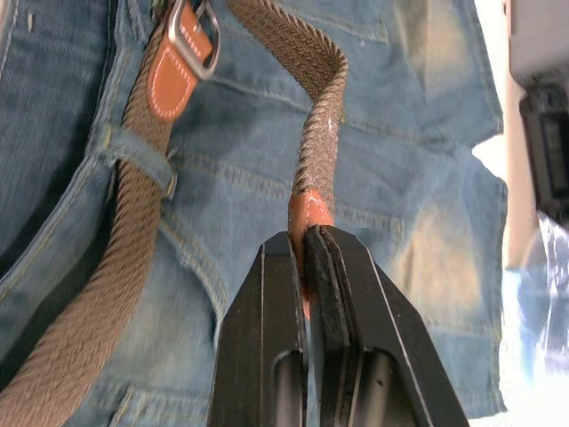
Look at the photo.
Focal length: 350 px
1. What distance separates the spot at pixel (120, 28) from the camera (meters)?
Roughly 0.169 m
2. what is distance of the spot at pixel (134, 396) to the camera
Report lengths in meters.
Roughly 0.168 m
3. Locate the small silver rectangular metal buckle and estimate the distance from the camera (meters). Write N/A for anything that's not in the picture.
(193, 36), 0.180 m
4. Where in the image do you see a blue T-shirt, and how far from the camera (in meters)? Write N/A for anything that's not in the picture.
N/A
